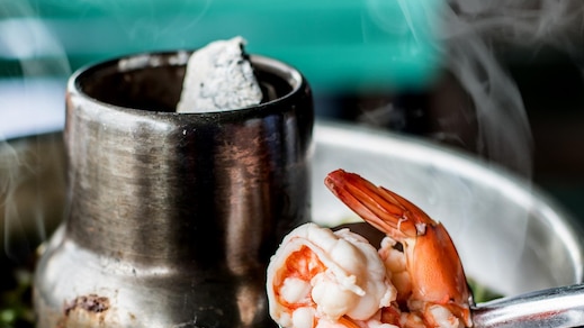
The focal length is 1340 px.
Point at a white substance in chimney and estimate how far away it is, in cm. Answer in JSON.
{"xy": [219, 79], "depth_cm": 47.2}
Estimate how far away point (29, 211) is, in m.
0.610
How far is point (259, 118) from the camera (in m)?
0.451
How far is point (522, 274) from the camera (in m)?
0.565
